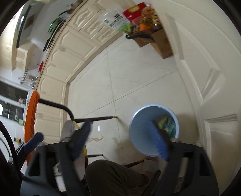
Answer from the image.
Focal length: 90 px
The bin at pixel <140, 130> sits 0.516m from the camera.
In camera coordinates, the spot at pixel <163, 121> has a depth of 0.517m.
Measured from the camera, the spot at pixel <94, 36> is 1.109m away.
For the spot at pixel <160, 116> versus the spot at pixel <107, 128>, the deeper object is the spot at pixel <107, 128>.
In this image, the depth of the spot at pixel <63, 72> is roughly 1.576m.
